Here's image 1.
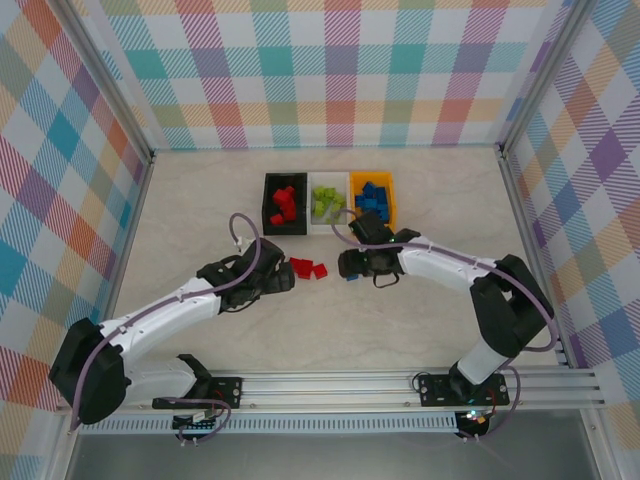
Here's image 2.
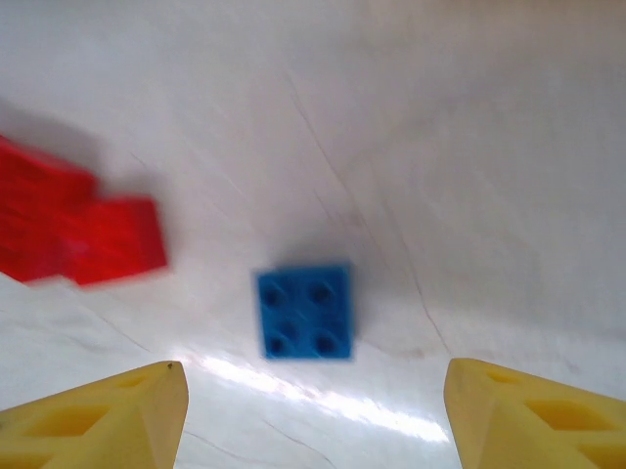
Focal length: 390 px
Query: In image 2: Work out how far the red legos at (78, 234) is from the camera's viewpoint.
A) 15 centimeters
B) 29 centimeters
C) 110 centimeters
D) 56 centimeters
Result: A
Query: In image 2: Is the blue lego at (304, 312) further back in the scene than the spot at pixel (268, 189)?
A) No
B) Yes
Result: A
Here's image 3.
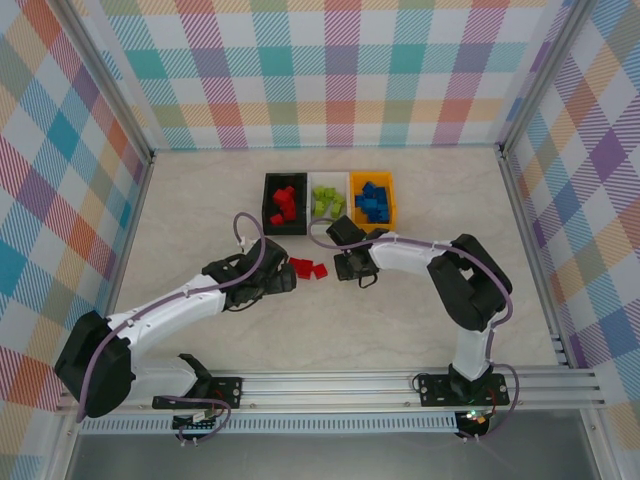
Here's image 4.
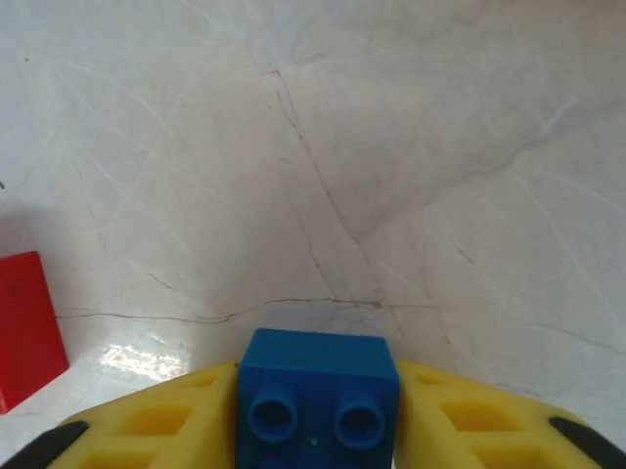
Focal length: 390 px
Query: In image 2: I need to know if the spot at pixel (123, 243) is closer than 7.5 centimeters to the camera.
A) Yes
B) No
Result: B
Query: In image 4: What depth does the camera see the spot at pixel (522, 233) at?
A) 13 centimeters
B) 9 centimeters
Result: B
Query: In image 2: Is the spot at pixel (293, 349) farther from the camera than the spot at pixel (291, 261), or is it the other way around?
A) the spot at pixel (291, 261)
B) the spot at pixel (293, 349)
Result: A
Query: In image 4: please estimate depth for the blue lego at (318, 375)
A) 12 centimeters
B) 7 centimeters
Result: B
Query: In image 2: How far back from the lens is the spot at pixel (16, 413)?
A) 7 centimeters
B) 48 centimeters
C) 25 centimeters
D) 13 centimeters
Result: A
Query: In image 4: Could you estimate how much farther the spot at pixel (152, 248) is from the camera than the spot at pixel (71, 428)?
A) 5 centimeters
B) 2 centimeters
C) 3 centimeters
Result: C
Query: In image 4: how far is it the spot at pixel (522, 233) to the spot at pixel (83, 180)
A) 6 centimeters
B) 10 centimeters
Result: B
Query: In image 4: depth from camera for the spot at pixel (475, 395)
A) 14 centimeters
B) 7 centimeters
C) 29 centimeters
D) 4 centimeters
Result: B
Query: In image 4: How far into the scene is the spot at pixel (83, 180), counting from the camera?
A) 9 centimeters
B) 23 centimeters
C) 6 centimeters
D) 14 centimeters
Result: A
